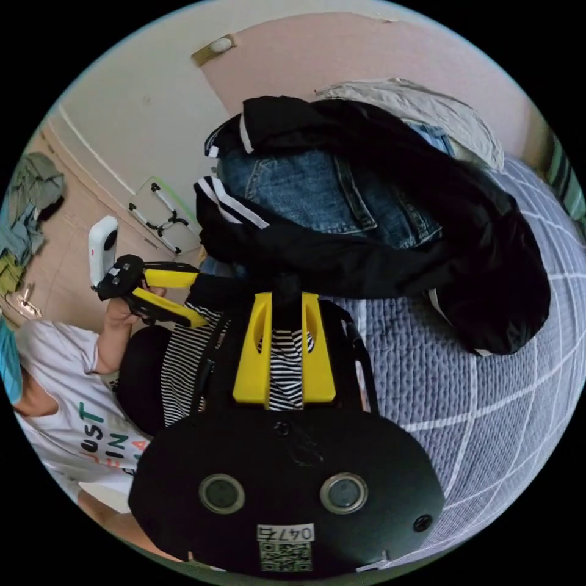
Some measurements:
Prompt: Can you measure pixel (392, 357) to pixel (182, 340), in m? Roughly is fine.
Response: about 0.25 meters

Prompt: Which is closer: pixel (182, 340), pixel (214, 190)?
Response: pixel (214, 190)

Prompt: Please give distance of pixel (237, 162) from pixel (214, 190). In m, please. Roughly is fine.
Response: about 0.05 meters

Prompt: What depth would a depth sensor at the camera report for pixel (237, 162), in m? Roughly is fine.
Response: about 0.17 meters

Prompt: Is pixel (348, 177) at less than 0.083 meters from the camera? Write 1 for yes and 0 for no.
Response: 0

Prompt: How far away from the viewer does pixel (267, 234) sit, in m? Roughly is fine.
Response: about 0.15 meters

Prompt: Could you estimate how far pixel (383, 337) is from the camera, in m? Roughly is fine.
Response: about 0.16 meters

Prompt: How far into the scene is pixel (392, 357), counting from the camera, in m? Roughly is fine.
Response: about 0.15 meters

